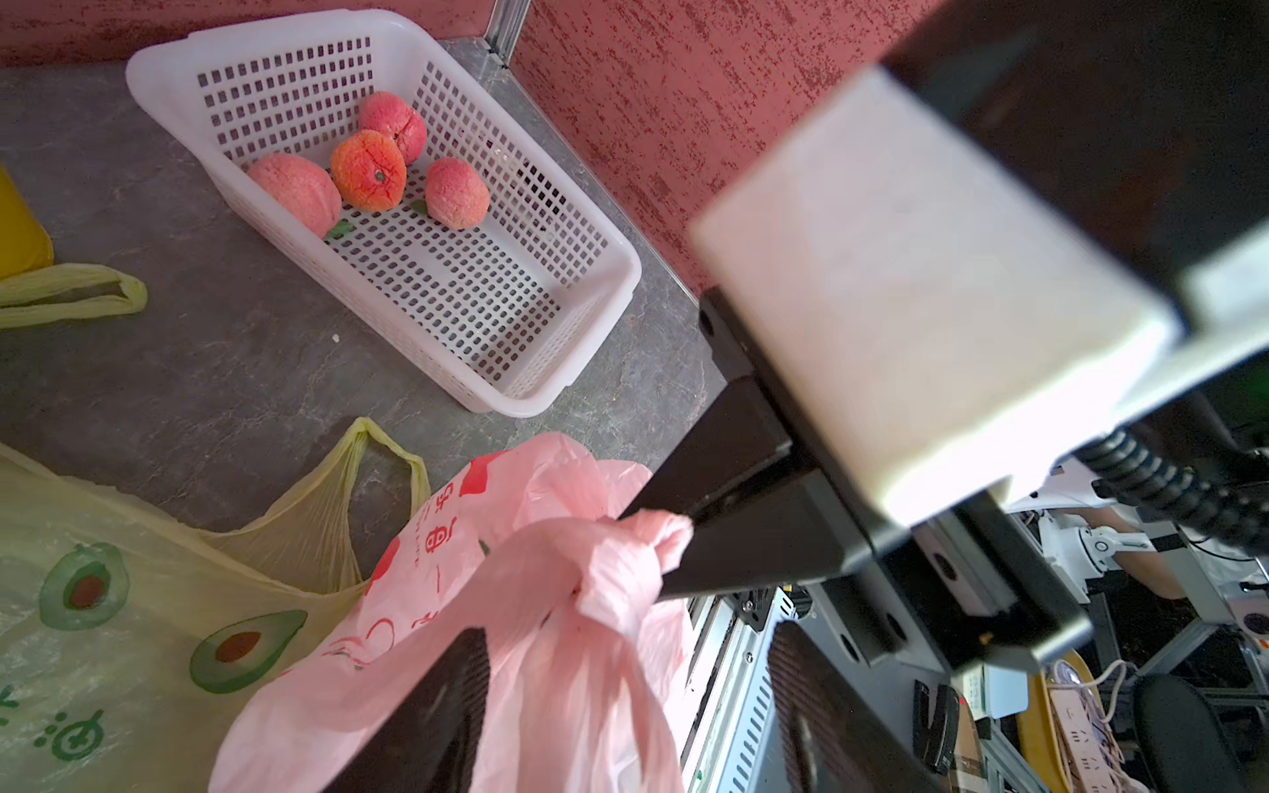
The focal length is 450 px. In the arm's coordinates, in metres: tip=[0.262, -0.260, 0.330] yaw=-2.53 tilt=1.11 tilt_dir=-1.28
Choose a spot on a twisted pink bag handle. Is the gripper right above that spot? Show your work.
Twisted pink bag handle: pixel (669, 543)
Going straight down, the gripper lands at: (393, 669)
Error right in the image ≈ 0.005 m
Error up in the image ≈ 0.019 m
Image right, in the arm's axes = (cos(yaw), sin(yaw)) = (cos(-2.53), sin(-2.53)) = (-0.819, -0.574)
Image up, in the arm's axes = (-sin(yaw), cos(yaw)) = (0.574, -0.819)
Move = error right × image right + error up × image up = 0.005 × (-0.819, -0.574) + 0.019 × (0.574, -0.819) = (0.007, -0.018) m
Target = tip + move = (0.262, -0.260) + (0.007, -0.018) = (0.269, -0.278) m
Length of the move = √(0.007² + (-0.018)²) = 0.019 m
Lined up (within 0.02 m)? 0.019 < 0.02, so yes
